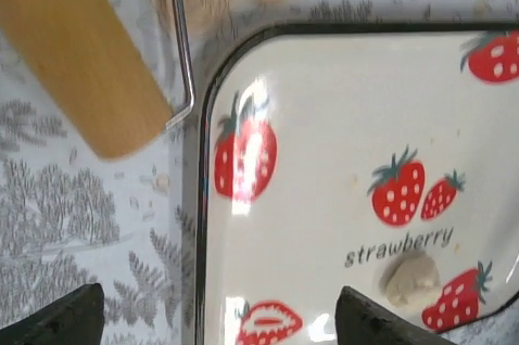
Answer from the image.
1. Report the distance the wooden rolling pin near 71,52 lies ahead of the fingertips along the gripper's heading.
0.077 m
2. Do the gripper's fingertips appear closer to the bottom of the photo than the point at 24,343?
no
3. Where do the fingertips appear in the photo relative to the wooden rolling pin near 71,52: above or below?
below
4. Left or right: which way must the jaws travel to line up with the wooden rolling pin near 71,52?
left
